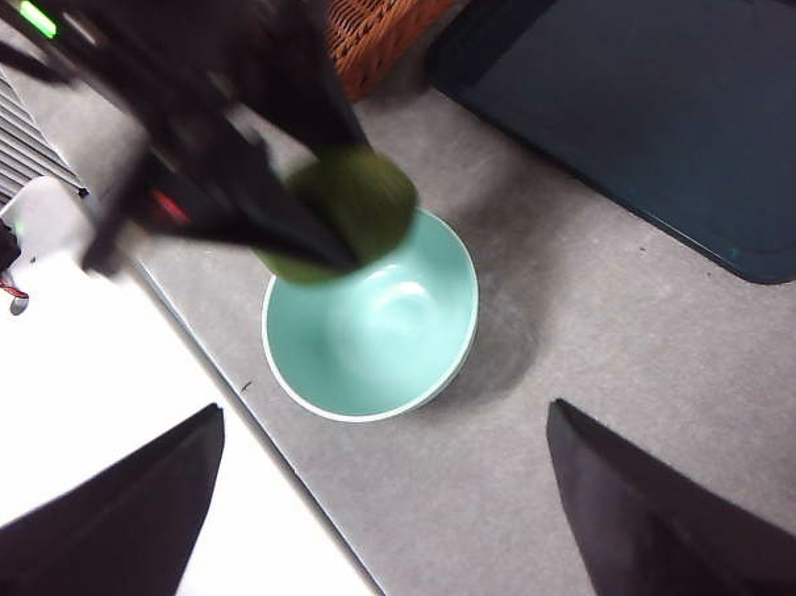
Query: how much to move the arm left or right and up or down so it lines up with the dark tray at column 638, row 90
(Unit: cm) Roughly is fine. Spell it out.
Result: fifteen centimetres to the right, then five centimetres up
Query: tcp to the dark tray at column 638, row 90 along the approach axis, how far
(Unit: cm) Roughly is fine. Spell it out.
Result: twenty-six centimetres
